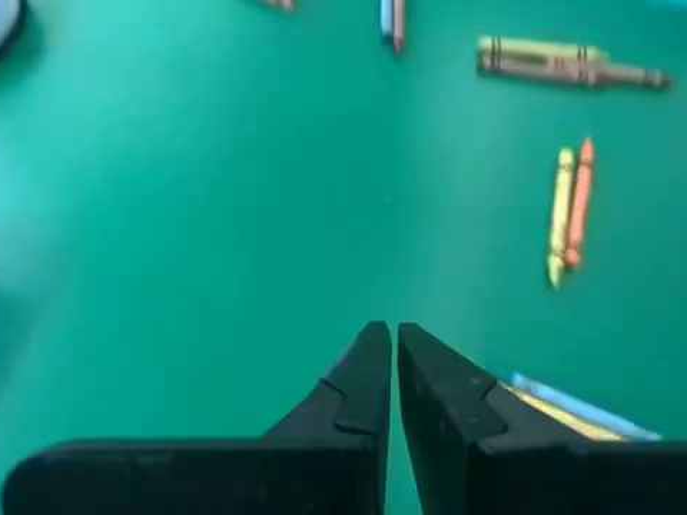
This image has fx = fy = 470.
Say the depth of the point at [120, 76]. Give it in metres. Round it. The camera is 0.34 metres from the point at [120, 76].
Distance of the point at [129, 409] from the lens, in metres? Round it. 0.25 metres.
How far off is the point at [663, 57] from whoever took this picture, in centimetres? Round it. Approximately 33 centimetres.
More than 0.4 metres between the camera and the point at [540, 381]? no
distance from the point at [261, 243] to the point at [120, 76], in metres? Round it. roughly 0.18 metres
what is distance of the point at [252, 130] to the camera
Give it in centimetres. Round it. Looks like 32 centimetres.
